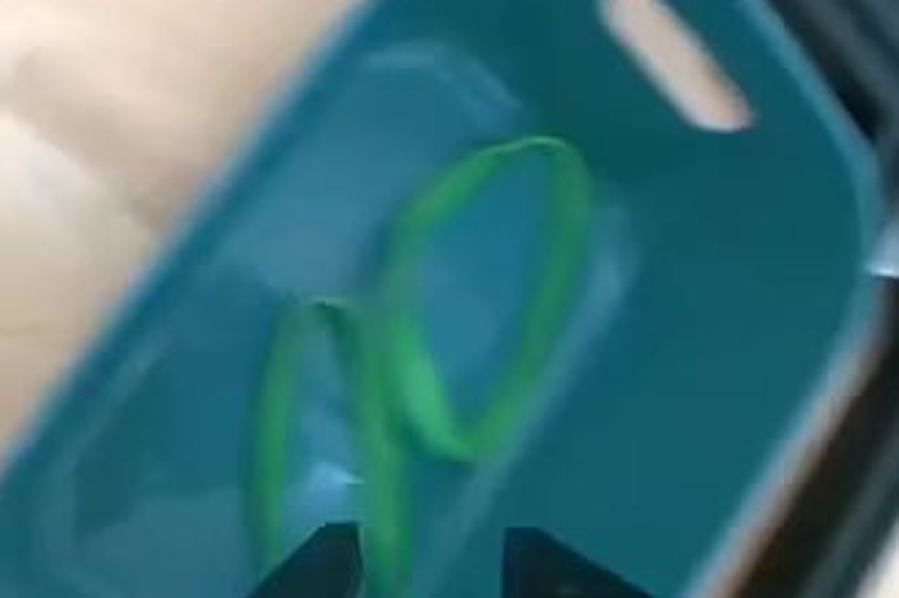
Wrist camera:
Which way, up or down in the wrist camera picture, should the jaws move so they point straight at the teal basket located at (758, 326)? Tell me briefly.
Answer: That's a move up.
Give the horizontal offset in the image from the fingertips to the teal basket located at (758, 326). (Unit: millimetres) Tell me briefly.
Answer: It's 67 millimetres to the right.
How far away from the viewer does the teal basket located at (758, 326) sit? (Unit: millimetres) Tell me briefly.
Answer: I'd estimate 171 millimetres.
